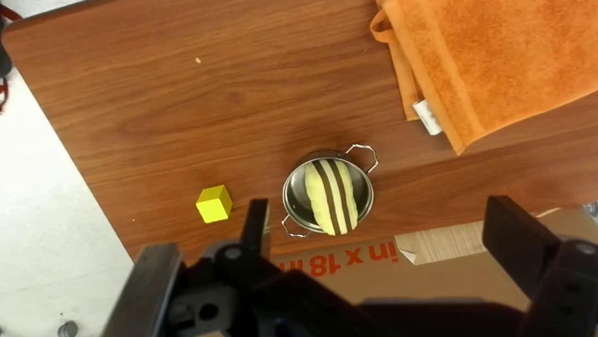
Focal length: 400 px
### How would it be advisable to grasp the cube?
Grip it gently by two opposite sides

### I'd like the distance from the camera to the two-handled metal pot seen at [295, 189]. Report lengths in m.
0.463

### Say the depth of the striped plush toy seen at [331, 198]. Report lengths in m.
0.406

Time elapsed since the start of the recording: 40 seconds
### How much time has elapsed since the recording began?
The elapsed time is 40 seconds.

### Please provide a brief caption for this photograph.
Tabletop items viewed from a gripper

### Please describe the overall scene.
A wood-grain surface is seen from above, holding a small metal pot with a striped soft-looking item inside, a yellow cube and an orange towel. Dark gripper parts extend in from the bottom of the view, with cardboard bearing red print visible behind them.

